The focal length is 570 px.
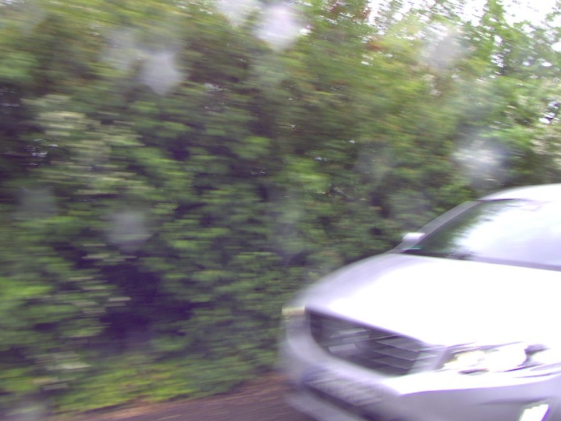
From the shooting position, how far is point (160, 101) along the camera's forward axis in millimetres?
4568

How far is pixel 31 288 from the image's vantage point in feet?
12.6

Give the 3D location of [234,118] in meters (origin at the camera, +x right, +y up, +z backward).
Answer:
(-0.39, 0.73, -4.71)

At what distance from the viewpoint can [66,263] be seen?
13.4 feet

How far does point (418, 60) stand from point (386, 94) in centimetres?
172

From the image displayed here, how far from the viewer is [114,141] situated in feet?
13.9

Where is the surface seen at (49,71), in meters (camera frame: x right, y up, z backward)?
(-1.79, 1.04, -4.23)

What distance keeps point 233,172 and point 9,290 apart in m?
2.11

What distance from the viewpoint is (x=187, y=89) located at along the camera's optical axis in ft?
14.9

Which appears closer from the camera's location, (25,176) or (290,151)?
(25,176)

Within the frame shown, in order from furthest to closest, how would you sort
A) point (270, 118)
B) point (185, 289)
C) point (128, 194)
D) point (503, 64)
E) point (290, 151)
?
point (503, 64) → point (290, 151) → point (270, 118) → point (185, 289) → point (128, 194)

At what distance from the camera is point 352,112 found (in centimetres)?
570

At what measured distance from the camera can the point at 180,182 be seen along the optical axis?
14.7 feet

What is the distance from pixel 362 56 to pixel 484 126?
1.79 metres

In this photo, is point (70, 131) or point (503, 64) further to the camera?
point (503, 64)

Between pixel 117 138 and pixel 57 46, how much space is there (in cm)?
85

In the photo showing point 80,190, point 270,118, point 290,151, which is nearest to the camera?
point 80,190

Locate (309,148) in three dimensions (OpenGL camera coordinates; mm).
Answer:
(267, 575, -5578)

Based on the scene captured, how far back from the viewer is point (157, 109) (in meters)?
4.32

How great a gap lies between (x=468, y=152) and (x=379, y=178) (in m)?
1.36

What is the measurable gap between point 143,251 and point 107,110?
3.53 ft

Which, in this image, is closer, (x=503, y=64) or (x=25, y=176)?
(x=25, y=176)

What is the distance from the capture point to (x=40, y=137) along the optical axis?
440 centimetres
